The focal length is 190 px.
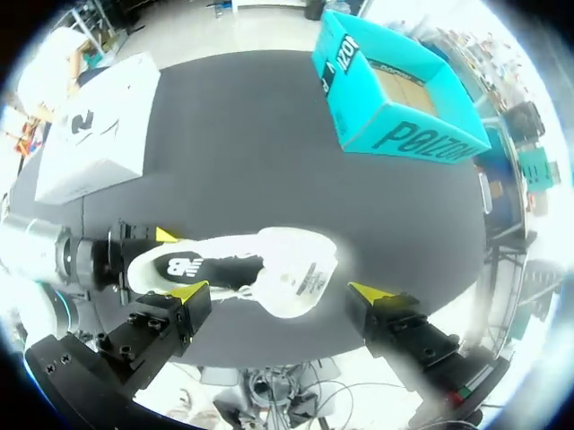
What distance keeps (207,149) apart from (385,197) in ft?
1.121

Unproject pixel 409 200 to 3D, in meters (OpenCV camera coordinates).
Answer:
(0.272, -0.036, 0.334)

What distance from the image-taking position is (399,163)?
33.8 centimetres

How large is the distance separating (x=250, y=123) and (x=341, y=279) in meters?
0.321

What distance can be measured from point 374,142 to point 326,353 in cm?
40.4

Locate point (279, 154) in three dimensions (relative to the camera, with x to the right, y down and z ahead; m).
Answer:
(-0.003, -0.107, 0.312)

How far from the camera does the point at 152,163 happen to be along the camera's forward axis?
28.8cm

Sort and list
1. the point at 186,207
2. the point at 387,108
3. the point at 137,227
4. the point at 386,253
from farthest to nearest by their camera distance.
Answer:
the point at 386,253 → the point at 186,207 → the point at 137,227 → the point at 387,108

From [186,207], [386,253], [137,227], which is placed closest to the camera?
[137,227]

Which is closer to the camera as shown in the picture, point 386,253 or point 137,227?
point 137,227

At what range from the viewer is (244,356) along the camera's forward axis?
28.0 centimetres

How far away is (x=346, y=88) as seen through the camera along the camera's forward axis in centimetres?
24.2

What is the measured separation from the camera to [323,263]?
9.61 inches

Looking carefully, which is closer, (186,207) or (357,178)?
(186,207)

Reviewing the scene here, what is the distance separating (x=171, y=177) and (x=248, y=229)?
0.551 feet

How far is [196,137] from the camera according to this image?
0.986ft

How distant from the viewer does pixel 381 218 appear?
12.72 inches

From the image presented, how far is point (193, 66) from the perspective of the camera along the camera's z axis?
311mm

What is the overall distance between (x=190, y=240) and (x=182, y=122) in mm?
228

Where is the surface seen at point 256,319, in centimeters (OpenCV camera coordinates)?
(-4.2, 17.4, 28.8)

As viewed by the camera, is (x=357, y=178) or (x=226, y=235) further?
(x=357, y=178)

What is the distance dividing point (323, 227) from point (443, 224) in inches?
13.26

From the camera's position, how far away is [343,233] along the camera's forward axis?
313 millimetres
